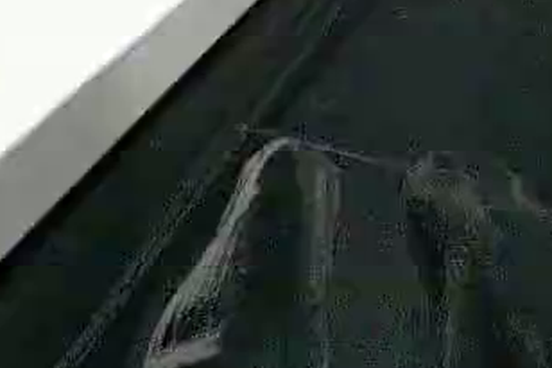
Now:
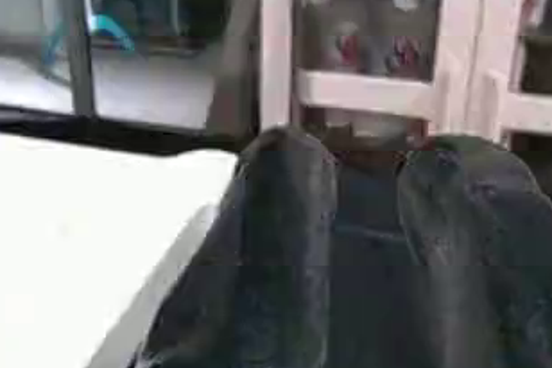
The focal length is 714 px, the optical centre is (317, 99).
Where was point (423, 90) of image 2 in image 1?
out of view
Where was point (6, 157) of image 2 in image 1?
out of view
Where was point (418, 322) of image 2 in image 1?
out of view
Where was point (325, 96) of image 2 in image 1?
out of view
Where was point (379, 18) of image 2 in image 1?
out of view
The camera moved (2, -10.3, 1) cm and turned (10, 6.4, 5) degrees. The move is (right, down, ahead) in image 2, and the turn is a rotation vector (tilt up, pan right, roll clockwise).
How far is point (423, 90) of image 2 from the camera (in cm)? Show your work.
Match in image 1: out of view, so can't triangulate
Estimated depth ≈ 103.2 cm
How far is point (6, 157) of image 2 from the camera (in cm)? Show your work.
Match in image 1: out of view, so can't triangulate
Estimated depth ≈ 41.2 cm
